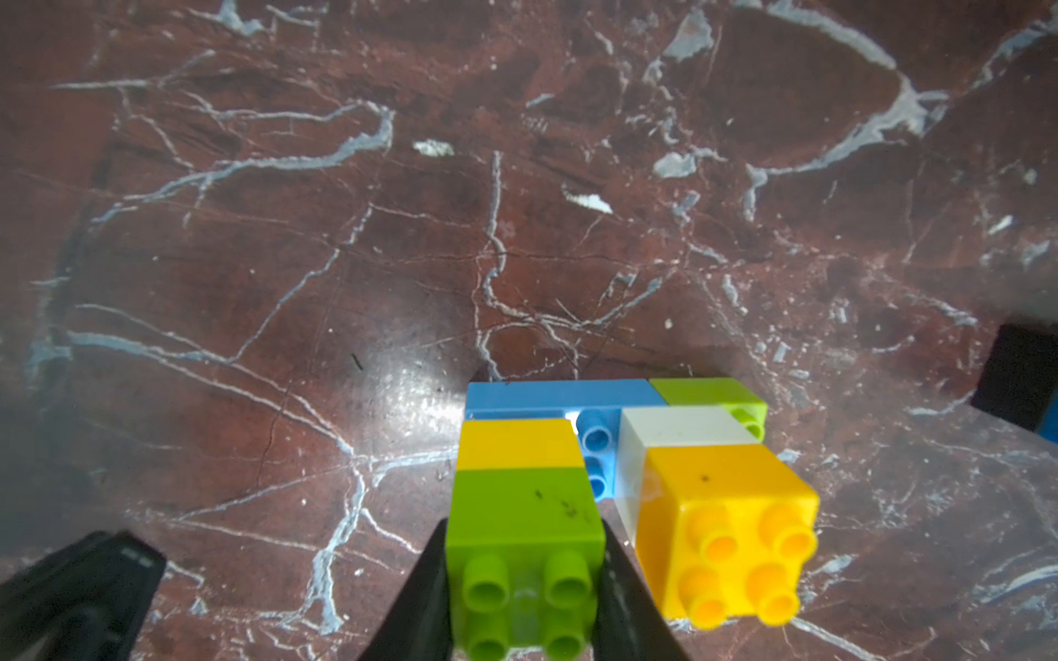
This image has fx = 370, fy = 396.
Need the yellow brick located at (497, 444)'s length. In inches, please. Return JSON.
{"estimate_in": 1.2}
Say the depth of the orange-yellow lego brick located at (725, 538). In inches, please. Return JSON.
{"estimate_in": 3.2}
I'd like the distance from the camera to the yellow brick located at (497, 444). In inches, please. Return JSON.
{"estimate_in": 3.9}
